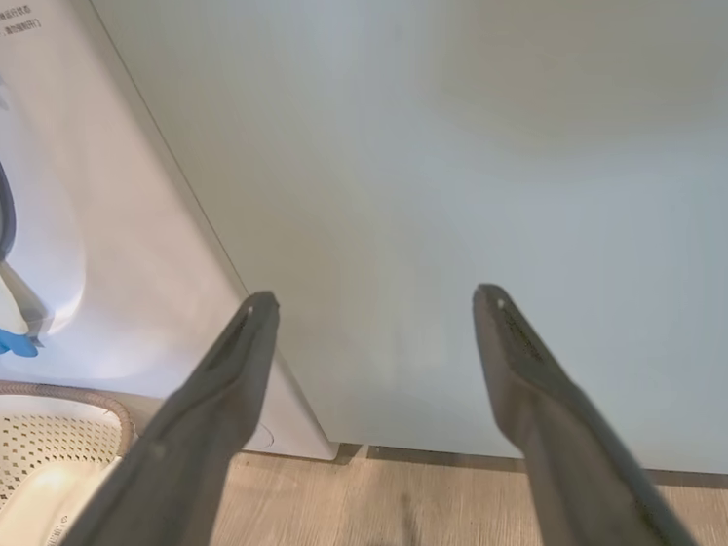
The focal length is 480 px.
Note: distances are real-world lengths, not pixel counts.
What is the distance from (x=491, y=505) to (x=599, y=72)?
442mm

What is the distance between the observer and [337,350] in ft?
1.191

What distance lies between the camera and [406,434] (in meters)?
0.441

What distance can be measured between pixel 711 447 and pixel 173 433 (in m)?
0.432

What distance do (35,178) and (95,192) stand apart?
0.064 metres

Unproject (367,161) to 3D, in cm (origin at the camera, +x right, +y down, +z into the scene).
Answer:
(0.3, -5.4, 23.1)

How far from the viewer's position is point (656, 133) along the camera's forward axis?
191 millimetres

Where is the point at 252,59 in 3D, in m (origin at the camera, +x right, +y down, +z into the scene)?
(-0.048, -0.093, 0.204)

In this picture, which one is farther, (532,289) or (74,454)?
(74,454)

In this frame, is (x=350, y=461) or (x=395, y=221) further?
(x=350, y=461)

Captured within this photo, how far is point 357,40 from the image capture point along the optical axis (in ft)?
0.617

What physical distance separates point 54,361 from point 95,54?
0.374 metres

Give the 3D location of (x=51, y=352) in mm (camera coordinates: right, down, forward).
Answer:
(-302, 77, 471)

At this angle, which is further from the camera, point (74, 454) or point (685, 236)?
point (74, 454)

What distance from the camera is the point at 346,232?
0.270 meters

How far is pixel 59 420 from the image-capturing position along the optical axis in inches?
22.09

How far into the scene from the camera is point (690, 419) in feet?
1.119

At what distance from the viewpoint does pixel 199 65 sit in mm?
211

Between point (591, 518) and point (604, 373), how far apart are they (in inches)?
11.49

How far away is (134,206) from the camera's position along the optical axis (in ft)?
0.957

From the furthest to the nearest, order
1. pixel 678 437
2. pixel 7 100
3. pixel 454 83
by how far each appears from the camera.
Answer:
pixel 678 437
pixel 7 100
pixel 454 83

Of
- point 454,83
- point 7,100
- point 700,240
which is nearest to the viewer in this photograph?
point 454,83

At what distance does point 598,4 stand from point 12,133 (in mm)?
330
